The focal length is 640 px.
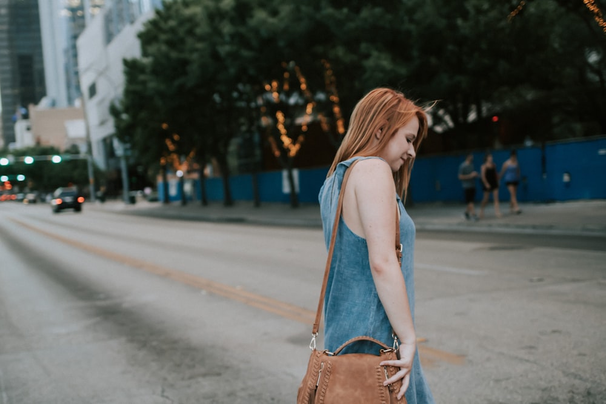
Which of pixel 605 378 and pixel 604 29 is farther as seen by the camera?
pixel 604 29

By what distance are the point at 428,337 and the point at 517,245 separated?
7131 mm

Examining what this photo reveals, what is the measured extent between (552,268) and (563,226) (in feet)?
19.6

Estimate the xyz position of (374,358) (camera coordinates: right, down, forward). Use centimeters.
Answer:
(23, 51, 211)

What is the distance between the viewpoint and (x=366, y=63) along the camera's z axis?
20344mm

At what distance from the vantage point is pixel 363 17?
21.4 metres

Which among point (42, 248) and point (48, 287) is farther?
point (42, 248)

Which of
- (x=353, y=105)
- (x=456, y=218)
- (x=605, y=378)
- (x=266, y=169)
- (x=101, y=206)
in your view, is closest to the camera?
(x=605, y=378)

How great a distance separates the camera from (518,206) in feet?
67.3

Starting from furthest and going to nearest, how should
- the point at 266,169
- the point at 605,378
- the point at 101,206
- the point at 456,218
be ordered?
the point at 101,206 > the point at 266,169 > the point at 456,218 > the point at 605,378

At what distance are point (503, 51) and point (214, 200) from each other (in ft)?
108

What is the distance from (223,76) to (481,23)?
1188 centimetres

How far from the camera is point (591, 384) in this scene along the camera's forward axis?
4.41 metres

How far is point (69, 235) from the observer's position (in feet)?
77.0

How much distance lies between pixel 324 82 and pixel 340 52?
3.51 meters

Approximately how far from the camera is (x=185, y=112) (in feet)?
112

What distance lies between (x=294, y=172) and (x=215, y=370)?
30.4m

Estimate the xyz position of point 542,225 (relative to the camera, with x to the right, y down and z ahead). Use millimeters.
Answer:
(5690, 548, 15336)

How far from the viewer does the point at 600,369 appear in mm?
4734

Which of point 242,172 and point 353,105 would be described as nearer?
point 353,105

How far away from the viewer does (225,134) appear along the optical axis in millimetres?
37656

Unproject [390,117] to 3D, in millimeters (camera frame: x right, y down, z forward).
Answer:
(311, -299, 2287)

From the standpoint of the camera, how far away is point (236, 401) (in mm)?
4637
